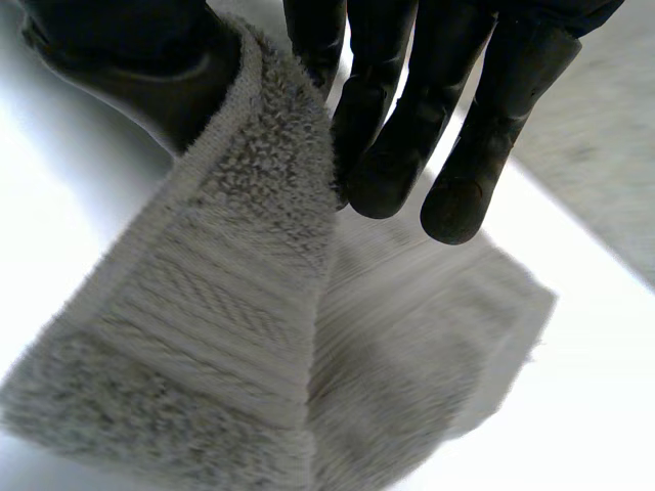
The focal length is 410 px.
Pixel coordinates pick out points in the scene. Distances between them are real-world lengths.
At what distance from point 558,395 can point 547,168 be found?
0.415 m

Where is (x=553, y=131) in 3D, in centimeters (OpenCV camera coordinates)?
(34.9, -16.8, 60.8)

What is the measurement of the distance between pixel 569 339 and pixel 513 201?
0.205 metres

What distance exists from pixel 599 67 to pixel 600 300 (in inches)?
13.16

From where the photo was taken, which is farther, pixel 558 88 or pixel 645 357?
pixel 558 88

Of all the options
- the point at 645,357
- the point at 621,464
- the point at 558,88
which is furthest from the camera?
the point at 558,88

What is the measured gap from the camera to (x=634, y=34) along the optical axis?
0.526 metres

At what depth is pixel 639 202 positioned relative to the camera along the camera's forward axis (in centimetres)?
56.0

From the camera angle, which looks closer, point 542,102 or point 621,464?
point 621,464

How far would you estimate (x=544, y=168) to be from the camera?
0.626 m

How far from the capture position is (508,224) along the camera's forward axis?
0.454m

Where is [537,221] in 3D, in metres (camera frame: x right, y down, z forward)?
(0.274, -0.026, 0.514)

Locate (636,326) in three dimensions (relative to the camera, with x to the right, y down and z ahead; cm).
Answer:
(35.4, 9.6, 45.3)

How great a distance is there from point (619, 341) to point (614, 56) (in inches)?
15.26

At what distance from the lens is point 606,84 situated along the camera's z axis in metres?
0.555

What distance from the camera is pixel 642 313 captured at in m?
0.486

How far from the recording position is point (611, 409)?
1.119 ft

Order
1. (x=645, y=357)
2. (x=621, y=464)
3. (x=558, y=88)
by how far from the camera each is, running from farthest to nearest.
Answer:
(x=558, y=88) → (x=645, y=357) → (x=621, y=464)

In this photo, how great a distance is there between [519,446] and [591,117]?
0.500 m

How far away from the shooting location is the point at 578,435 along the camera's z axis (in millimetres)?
311

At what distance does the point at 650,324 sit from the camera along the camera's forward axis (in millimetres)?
473

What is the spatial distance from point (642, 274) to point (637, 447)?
1.117ft
